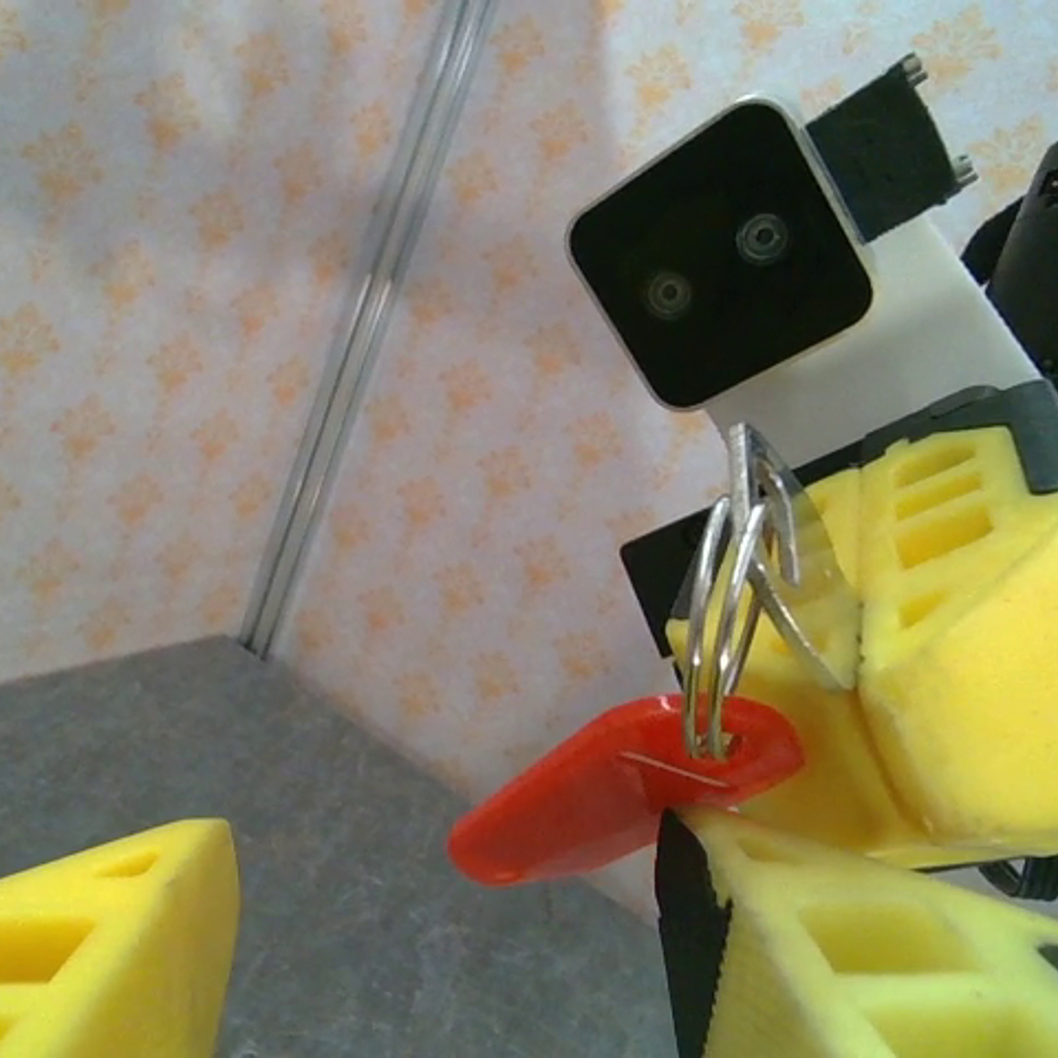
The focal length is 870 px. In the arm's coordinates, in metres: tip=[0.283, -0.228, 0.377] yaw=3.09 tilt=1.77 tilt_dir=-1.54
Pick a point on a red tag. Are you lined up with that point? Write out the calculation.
Red tag: pixel (585, 805)
Spot straight below the gripper: (456, 851)
Error right in the picture ≈ 0.009 m
Error up in the picture ≈ -0.005 m (measured in the arm's xy plane; from this camera angle, the point appears above the landing spot)
Picture right, in the arm's axes = (cos(yaw), sin(yaw)) = (cos(3.09), sin(3.09)) = (-0.999, 0.052)
Picture up, in the arm's axes = (-sin(yaw), cos(yaw)) = (-0.052, -0.999)
Move = error right * picture right + error up * picture up = 0.009 * (-0.999, 0.052) + (-0.005) * (-0.052, -0.999) = (-0.009, 0.005) m
New position = tip + move = (0.283, -0.228) + (-0.009, 0.005) = (0.274, -0.223) m
Distance to move = sqrt((-0.009)^2 + 0.005^2) = 0.010 m
Lined up (within 0.02 m)? 0.010 < 0.02, so yes
